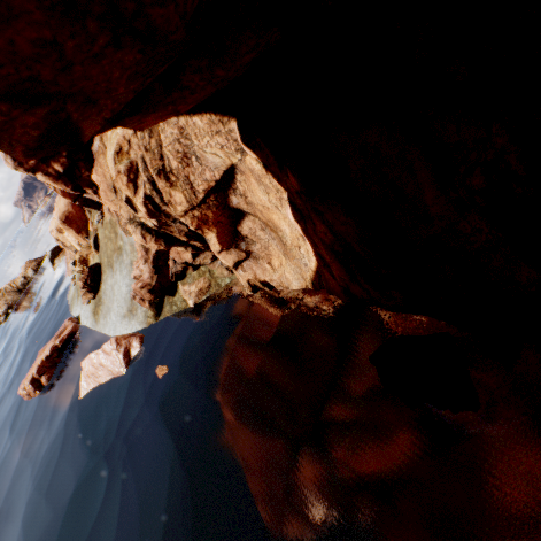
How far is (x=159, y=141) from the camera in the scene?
6.95 metres

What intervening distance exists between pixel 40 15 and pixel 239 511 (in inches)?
257

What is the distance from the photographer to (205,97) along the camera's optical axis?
482 cm

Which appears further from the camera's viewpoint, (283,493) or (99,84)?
(283,493)

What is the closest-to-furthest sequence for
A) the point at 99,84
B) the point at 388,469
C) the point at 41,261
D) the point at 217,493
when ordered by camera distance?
the point at 99,84 → the point at 388,469 → the point at 217,493 → the point at 41,261

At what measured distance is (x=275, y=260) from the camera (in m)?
7.48

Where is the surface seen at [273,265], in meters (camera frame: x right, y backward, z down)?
(0.07, -7.59, -0.09)

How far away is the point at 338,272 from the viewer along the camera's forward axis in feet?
18.7

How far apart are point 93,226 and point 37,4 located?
16.7 meters

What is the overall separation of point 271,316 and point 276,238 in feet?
5.34

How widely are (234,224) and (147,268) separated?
4640 mm

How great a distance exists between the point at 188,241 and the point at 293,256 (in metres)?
2.40

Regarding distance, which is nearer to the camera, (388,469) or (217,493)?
(388,469)

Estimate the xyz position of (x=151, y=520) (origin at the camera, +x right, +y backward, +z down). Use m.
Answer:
(-2.39, -7.30, 5.01)

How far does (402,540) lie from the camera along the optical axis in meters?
4.02

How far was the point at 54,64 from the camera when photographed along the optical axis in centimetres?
274

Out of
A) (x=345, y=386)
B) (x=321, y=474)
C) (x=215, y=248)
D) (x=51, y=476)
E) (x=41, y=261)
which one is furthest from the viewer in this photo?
(x=41, y=261)

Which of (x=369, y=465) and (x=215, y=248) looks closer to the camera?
(x=369, y=465)

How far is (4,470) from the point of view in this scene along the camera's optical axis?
1632cm

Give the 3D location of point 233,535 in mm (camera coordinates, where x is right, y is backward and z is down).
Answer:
(-572, -5666, 4124)

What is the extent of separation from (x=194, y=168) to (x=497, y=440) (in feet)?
19.8

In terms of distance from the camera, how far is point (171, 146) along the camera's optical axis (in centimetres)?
669

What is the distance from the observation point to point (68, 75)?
286 cm
